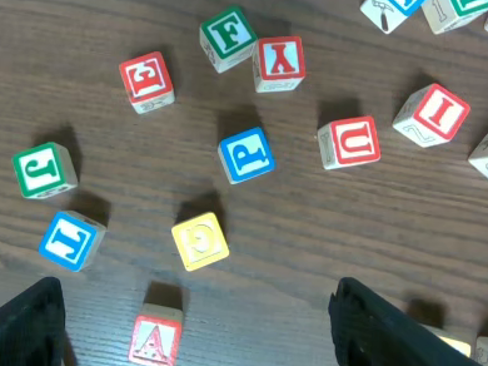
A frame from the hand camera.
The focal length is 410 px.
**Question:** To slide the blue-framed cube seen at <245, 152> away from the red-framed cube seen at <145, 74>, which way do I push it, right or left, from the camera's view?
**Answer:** Right

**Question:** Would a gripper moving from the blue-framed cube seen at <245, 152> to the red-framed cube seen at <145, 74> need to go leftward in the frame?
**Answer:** Yes

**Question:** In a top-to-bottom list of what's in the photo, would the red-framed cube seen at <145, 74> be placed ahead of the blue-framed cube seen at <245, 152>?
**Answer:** Yes

